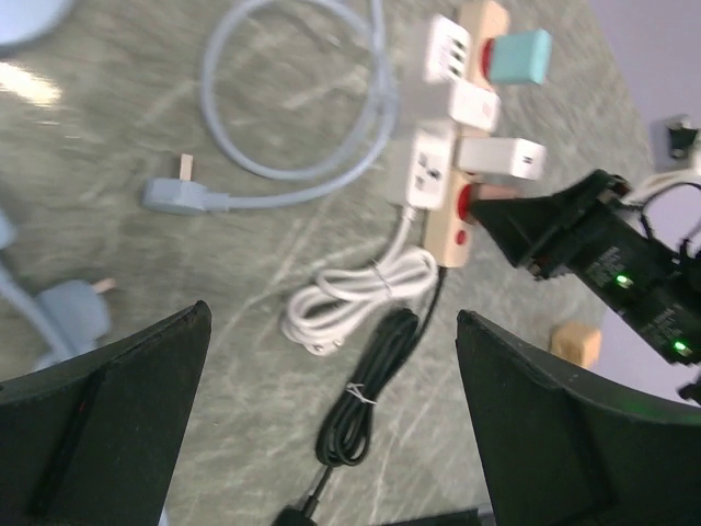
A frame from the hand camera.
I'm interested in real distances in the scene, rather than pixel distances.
Straight-line distance, the point at [654, 315] to the point at [139, 81]: 0.379 m.
The 3D distance between the point at [251, 68] and the point at [65, 437] comes to 0.273 m.
The distance from the camera to the point at [654, 315] is 0.308 m.
Weighing the point at [65, 437] against the point at [277, 509] for camera distance, the nearer is the point at [65, 437].
